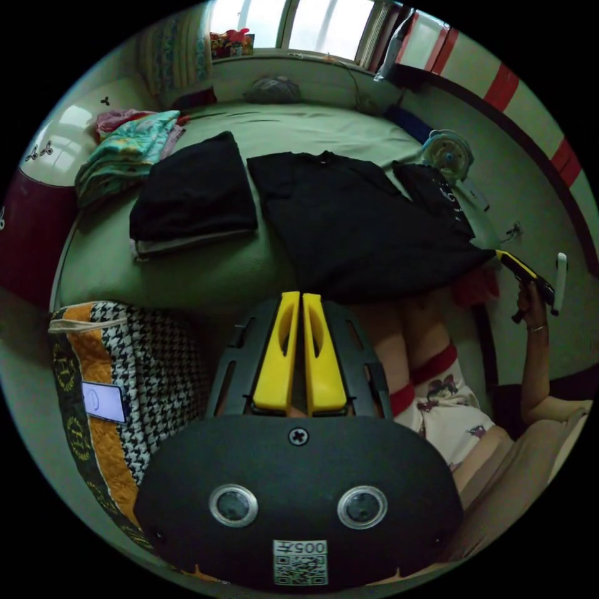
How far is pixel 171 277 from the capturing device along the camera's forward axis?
0.420 metres

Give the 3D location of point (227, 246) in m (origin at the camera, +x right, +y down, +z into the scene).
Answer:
(-0.212, -0.165, 0.457)

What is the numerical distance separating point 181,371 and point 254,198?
714 millimetres

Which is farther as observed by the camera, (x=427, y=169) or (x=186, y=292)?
(x=427, y=169)

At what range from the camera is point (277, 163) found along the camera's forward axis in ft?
1.818

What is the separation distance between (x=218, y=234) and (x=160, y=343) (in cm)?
44.3

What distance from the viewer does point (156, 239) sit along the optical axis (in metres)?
0.331

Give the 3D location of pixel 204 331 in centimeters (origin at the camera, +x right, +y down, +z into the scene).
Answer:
(-48.3, 12.9, 78.9)

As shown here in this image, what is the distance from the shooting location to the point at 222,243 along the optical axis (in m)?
0.454

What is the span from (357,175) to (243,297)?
659mm

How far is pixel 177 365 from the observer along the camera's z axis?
0.575m

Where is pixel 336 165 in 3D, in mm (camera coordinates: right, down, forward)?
(142, -583, 592)

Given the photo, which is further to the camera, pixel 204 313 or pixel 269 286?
pixel 204 313

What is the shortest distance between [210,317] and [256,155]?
71.6 centimetres

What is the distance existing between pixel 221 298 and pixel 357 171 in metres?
0.735

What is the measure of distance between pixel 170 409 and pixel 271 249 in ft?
2.111

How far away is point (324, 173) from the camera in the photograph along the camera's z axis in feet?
1.875

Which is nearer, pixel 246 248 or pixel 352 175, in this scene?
pixel 246 248

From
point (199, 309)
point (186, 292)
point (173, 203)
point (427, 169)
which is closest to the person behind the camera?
point (173, 203)

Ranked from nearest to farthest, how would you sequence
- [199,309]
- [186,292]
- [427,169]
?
[186,292] → [199,309] → [427,169]

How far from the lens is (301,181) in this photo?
1.795 feet

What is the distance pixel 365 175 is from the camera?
601mm

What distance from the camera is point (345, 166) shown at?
0.597 metres
